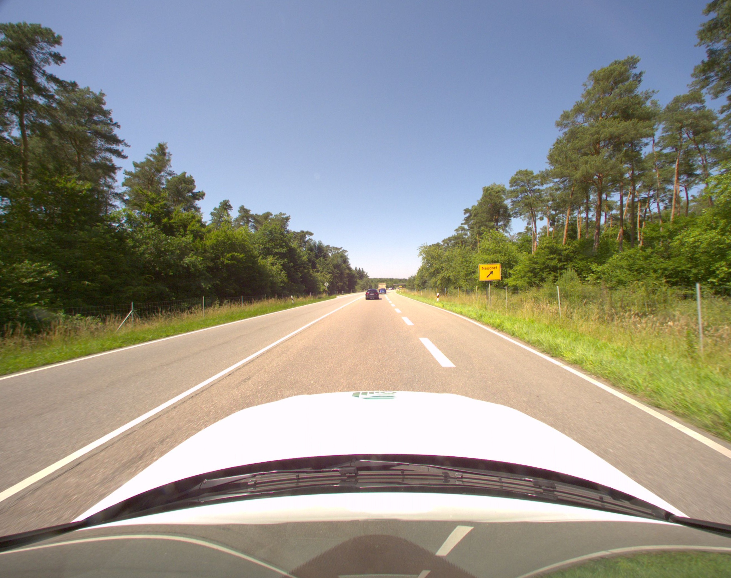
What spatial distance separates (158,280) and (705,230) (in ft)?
119

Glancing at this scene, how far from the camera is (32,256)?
14.3m

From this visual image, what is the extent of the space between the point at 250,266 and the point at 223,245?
3.93 m

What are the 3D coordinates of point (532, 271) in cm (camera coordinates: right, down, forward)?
(1733, -169, 2931)

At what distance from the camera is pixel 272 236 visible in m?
40.5

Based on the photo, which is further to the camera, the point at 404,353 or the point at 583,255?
the point at 583,255

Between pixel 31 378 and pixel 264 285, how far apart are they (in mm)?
24577

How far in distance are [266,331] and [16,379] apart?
18.6 feet

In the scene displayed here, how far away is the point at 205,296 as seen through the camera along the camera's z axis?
22747mm

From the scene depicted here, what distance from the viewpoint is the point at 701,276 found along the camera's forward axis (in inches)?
659

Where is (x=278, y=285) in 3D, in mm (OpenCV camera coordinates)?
(-11944, -247, 35324)

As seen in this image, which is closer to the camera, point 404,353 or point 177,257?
point 404,353

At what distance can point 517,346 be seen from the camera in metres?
6.81

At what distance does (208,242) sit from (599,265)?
110ft

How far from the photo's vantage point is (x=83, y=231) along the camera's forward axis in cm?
1804

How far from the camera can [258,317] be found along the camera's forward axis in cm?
1538

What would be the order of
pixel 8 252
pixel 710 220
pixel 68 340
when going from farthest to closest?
pixel 710 220 > pixel 8 252 > pixel 68 340

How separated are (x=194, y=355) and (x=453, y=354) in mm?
6033

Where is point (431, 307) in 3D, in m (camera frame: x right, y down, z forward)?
(4.40, 1.47, 19.90)

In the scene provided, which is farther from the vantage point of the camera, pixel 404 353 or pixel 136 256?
pixel 136 256

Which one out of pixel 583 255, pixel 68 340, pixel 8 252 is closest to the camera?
pixel 68 340

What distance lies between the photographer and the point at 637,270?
18729mm

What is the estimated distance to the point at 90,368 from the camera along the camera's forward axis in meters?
5.47
